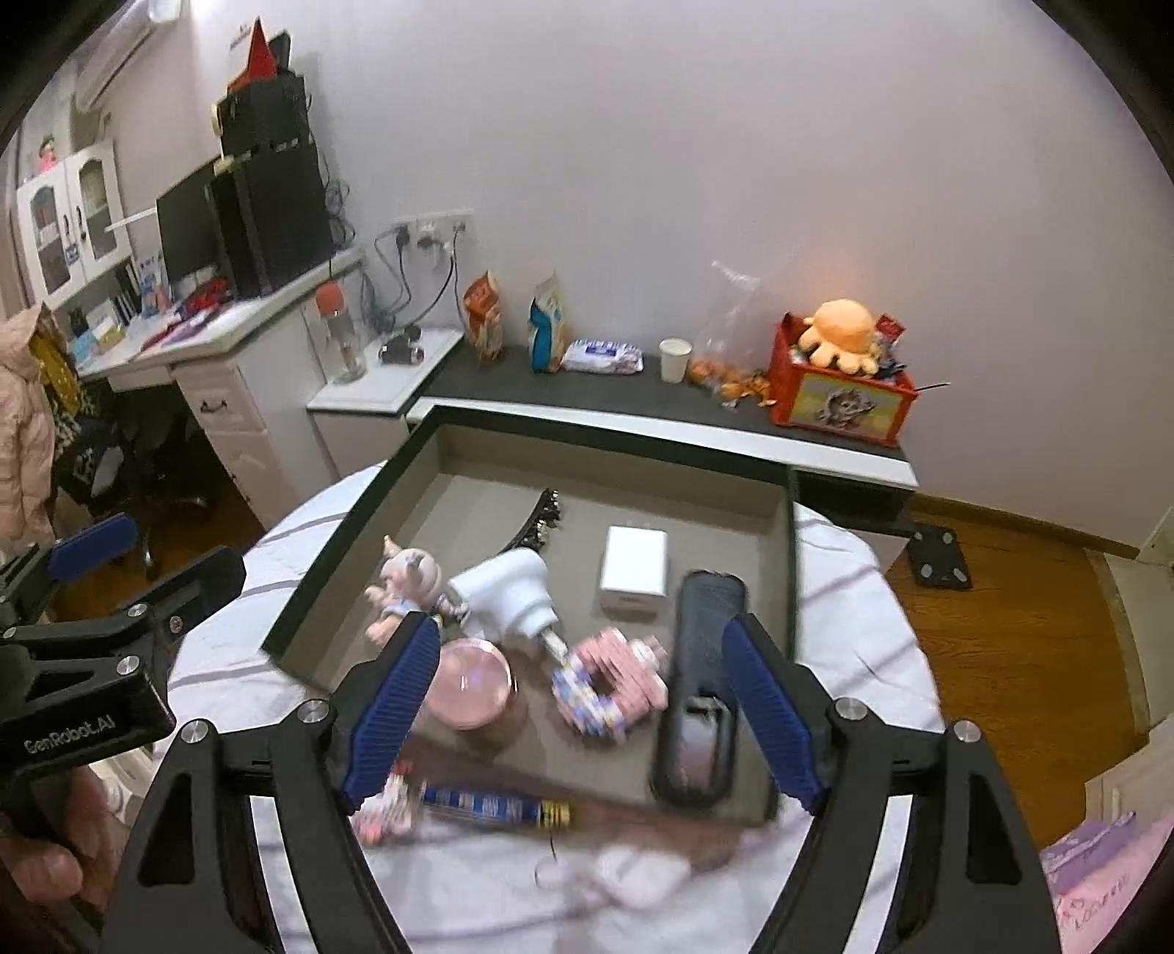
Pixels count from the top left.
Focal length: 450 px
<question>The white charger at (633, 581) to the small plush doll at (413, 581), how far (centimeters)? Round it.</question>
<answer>Looks like 13 centimeters.</answer>
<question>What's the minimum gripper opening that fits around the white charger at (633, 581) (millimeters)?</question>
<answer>40 millimeters or so.</answer>
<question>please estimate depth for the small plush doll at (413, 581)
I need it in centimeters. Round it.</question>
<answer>Estimated at 25 centimeters.</answer>
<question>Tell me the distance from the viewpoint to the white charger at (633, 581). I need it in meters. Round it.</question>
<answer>Around 0.27 meters.</answer>
